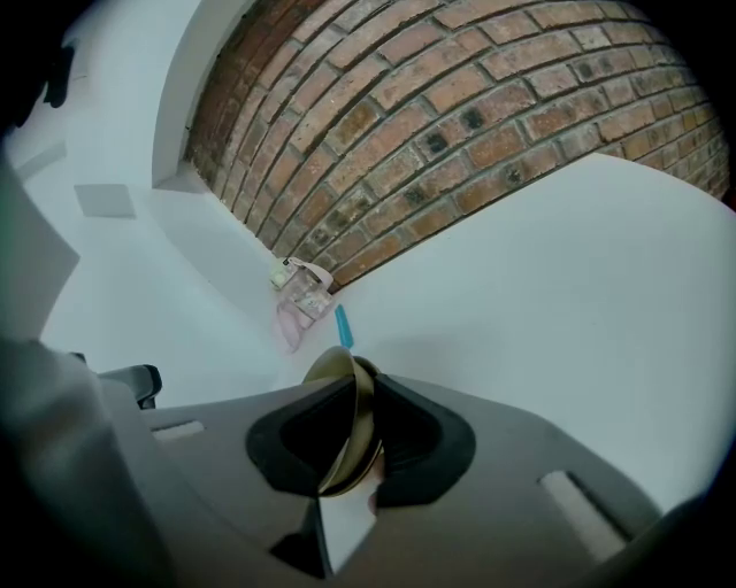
- Depth estimate for point (389, 288), please. Measure in cm. Leave out the unit.
= 32.1
- Please report the distance between the lens and point (461, 208). Measure in cm. Leave out the unit.
= 29.3
- depth of point (280, 204)
Measure in cm. Leave out the unit.
= 38.7
- Which of these two is further from the camera: point (429, 343), point (377, 208)?
= point (377, 208)
- Between point (389, 288) and point (461, 208), how far is it in cm? Leave out the unit.
= 21.3
- What depth does the camera see point (495, 238) at in cm? Leave out the unit.
= 20.8
- How far away from the viewer does point (339, 226) sit in cm? Leave out the unit.
= 39.0
